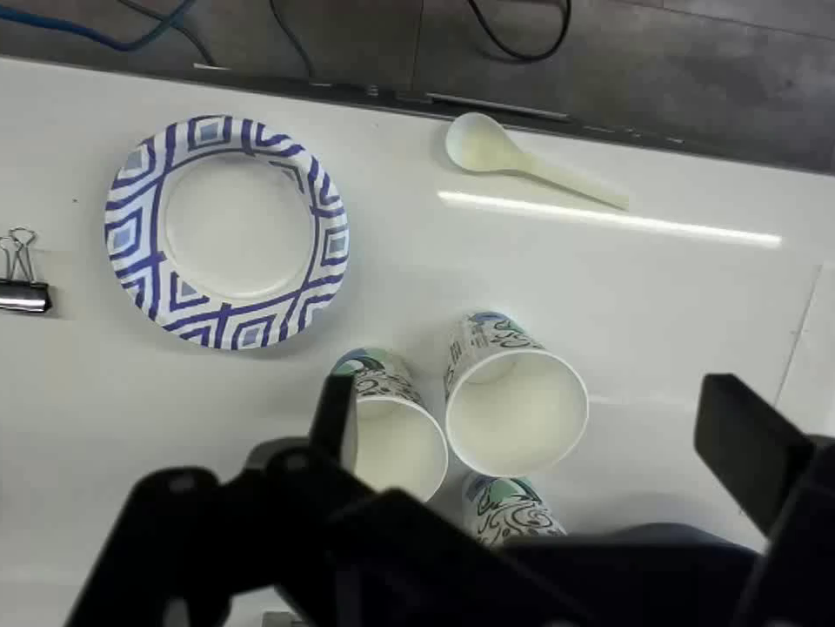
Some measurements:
Question: Does the patterned paper plate at (x=228, y=230) fit in 0.07 m of space side to side?
Answer: No.

Question: Guess how far the furthest cups at (x=511, y=516) is from the lens.
Answer: It's about 0.449 m away.

Question: How far away from the viewer does the white spoon at (x=519, y=157) sit?
Answer: Roughly 0.438 m.

